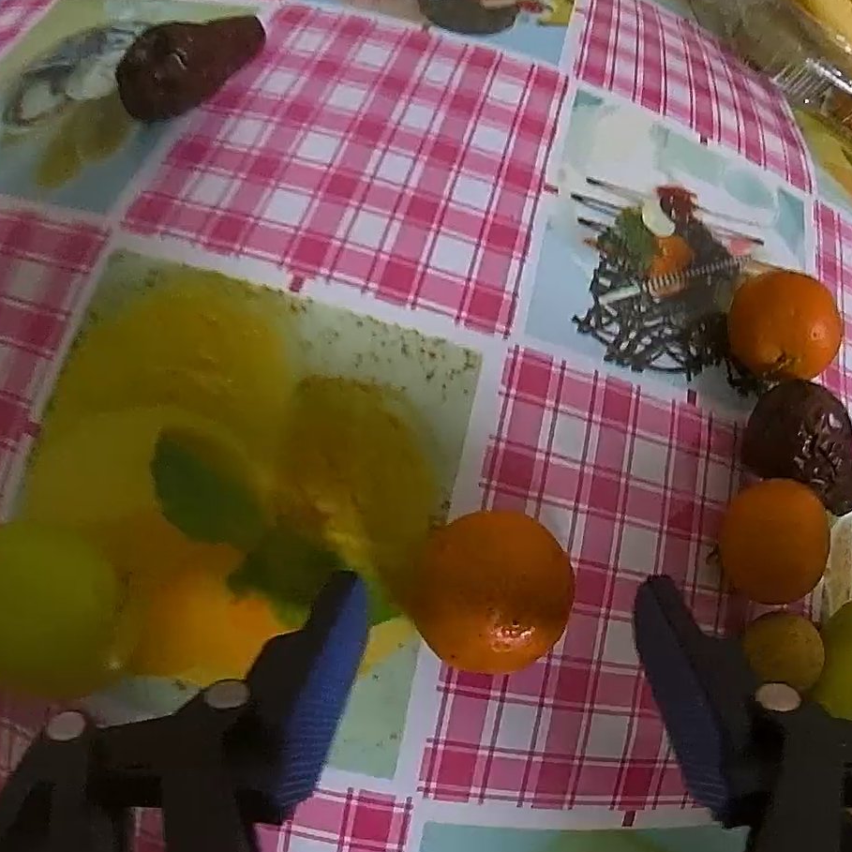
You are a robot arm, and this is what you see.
Q: Sweeping across the picture rightward, which of the orange seen at 496,592 or the yellow-green fruit seen at 26,605 gets touched last?
A: The orange
Q: If you number the objects in this photo along a horizontal line so that the yellow-green fruit seen at 26,605 gets a larger number than the orange seen at 496,592, do you start counting from the left or right?
A: Right
